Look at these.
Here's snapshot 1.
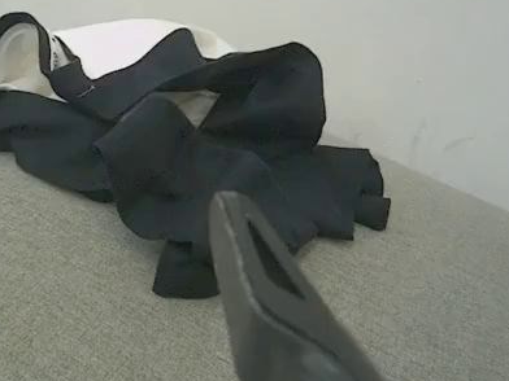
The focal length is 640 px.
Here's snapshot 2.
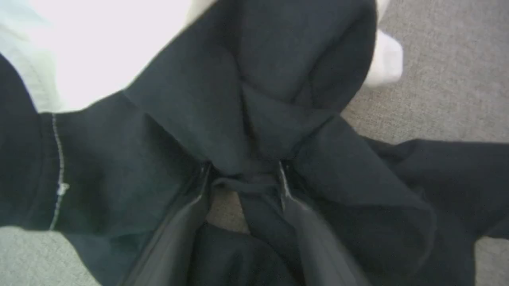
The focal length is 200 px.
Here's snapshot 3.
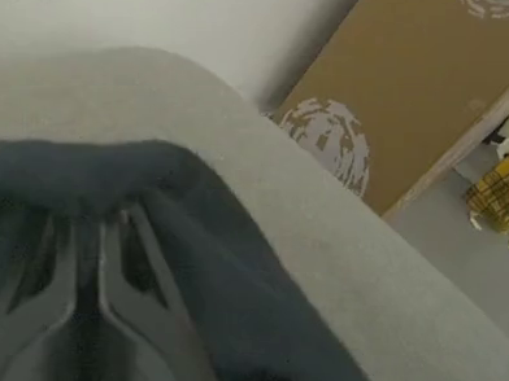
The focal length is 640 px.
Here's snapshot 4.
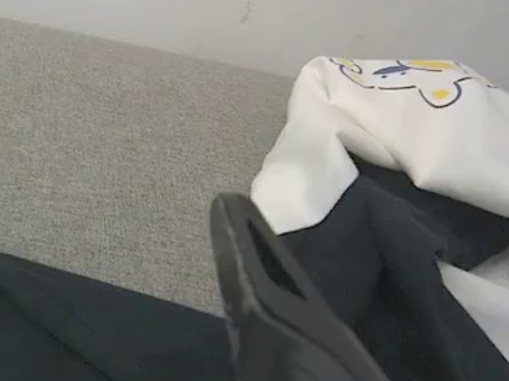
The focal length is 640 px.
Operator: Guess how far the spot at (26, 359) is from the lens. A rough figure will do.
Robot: 19 centimetres.
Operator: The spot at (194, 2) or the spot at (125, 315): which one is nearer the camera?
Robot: The spot at (125, 315) is nearer the lens.
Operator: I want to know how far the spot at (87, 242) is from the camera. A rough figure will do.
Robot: Depth: 24 centimetres.
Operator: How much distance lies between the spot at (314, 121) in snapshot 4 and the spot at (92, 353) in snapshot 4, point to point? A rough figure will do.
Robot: My estimate is 15 centimetres.
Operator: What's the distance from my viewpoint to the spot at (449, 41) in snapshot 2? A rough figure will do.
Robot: 13 centimetres from the camera.
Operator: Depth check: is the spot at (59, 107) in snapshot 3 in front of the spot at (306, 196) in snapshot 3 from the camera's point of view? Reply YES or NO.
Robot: YES
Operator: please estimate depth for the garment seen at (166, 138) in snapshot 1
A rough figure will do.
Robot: Looks like 36 centimetres.
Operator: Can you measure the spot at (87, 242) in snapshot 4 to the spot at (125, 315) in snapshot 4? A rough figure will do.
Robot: I get 4 centimetres.
